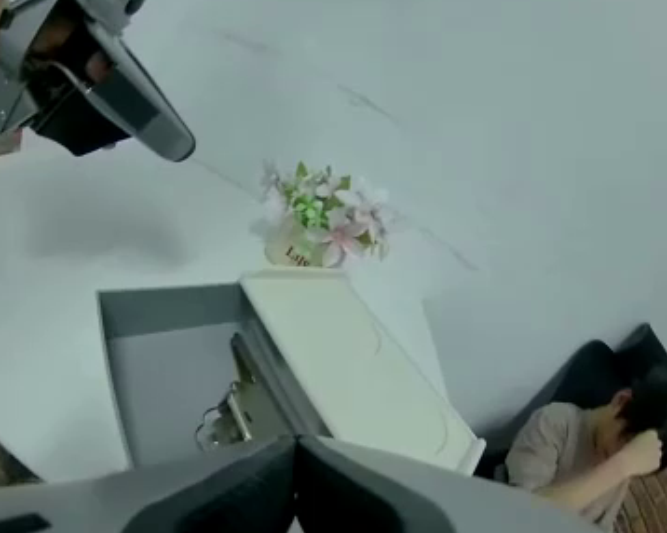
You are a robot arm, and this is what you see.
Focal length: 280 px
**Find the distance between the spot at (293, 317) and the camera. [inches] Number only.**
9.2

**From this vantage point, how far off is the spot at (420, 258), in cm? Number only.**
64.7

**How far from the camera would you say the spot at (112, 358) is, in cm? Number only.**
16.8

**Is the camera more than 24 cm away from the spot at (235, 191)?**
Yes

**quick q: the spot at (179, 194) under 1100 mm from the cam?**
Yes

